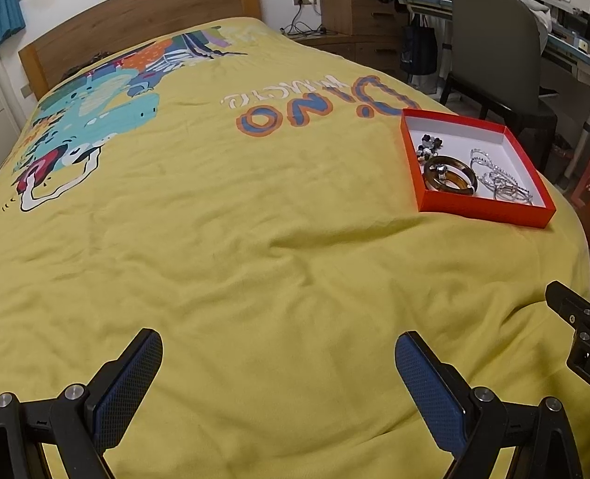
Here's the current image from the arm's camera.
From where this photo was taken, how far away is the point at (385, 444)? around 6.6 inches
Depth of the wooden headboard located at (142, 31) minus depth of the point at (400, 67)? around -11.9 inches
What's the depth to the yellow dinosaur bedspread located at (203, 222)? around 12.6 inches
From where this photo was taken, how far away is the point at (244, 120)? around 18.9 inches
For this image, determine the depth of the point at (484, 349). around 7.8 inches
